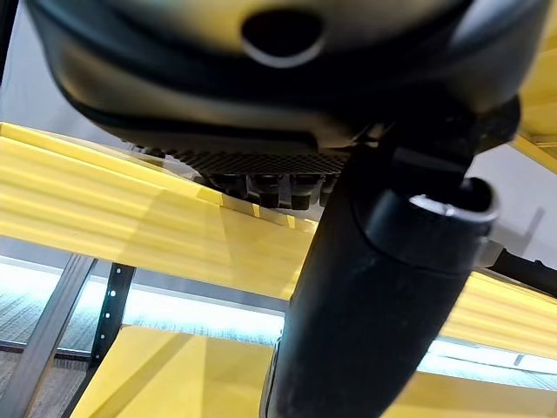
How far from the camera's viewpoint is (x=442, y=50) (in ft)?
0.15

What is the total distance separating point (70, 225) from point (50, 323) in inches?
13.23

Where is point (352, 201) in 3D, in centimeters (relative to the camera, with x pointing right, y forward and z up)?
(1.6, 6.6, 0.5)

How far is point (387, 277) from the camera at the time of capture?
6.5 centimetres

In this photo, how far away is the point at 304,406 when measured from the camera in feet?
0.27

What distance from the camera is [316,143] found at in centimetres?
6.1

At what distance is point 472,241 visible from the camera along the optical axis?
0.06m

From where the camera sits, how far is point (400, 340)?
0.227 feet

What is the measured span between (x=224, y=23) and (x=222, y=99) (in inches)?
0.46

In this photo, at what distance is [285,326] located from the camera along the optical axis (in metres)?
0.09

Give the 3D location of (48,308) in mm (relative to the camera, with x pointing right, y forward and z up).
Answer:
(-325, 350, -117)

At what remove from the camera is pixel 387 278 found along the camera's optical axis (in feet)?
0.21

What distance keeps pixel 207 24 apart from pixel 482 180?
6.6 cm

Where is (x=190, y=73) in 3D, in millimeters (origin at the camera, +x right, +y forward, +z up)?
(-18, 46, 26)

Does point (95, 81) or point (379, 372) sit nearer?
point (95, 81)

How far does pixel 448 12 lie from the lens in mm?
42

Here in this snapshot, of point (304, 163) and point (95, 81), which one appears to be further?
point (304, 163)

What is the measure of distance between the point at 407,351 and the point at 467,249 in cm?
3.1
